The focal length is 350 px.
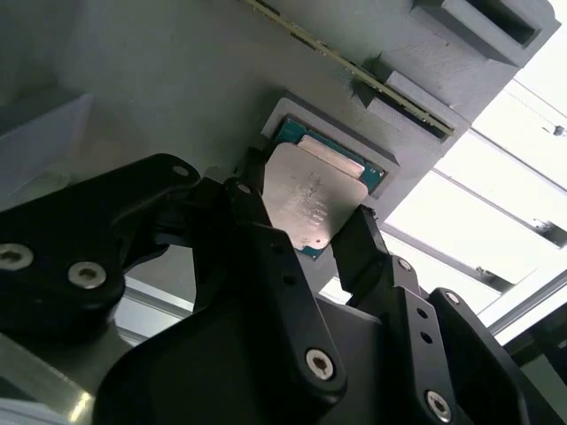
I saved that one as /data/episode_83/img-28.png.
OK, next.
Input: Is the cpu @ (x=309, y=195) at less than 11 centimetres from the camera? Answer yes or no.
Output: no
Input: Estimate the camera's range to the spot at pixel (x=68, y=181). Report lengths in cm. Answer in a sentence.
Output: It's roughly 16.6 centimetres from the lens.
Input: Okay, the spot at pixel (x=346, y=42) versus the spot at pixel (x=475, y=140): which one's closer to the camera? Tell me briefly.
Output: Going with the spot at pixel (x=346, y=42).
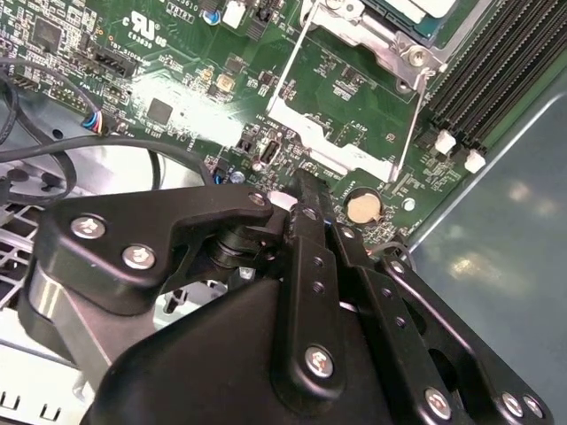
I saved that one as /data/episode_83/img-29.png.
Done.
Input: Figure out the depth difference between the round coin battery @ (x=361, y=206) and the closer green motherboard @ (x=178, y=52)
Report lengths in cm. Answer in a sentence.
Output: My estimate is 3.6 centimetres.
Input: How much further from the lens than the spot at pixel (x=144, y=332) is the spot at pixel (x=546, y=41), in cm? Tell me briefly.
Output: Around 9.7 centimetres, I think.
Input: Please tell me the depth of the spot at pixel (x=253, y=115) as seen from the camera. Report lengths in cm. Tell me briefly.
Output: 18.4 centimetres.
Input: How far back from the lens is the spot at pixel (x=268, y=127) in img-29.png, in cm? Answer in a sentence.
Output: It's 18.7 centimetres away.
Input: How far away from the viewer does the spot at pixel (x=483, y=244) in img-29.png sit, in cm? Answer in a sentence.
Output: Its depth is about 20.9 centimetres.
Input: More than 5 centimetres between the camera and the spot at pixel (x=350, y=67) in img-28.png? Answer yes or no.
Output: yes
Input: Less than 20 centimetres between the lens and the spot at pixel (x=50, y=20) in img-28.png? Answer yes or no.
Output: yes
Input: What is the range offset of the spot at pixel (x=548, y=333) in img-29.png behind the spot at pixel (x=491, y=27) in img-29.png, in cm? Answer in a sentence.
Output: I'd say 8.8 centimetres.
